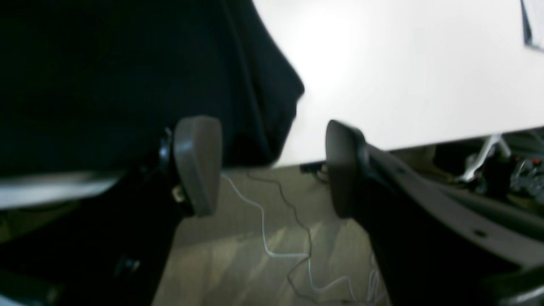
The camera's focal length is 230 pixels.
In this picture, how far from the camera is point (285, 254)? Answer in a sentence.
Point (285, 254) is at a depth of 42.0 in.

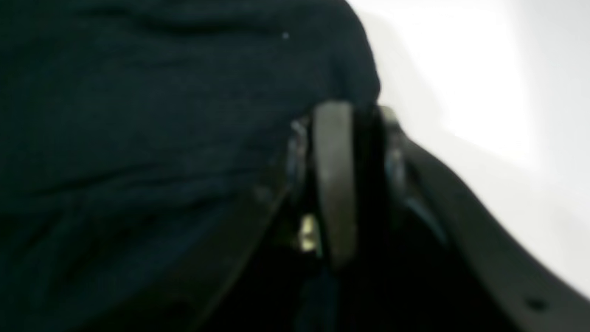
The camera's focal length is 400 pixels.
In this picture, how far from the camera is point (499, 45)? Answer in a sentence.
Point (499, 45) is at a depth of 4.3 in.

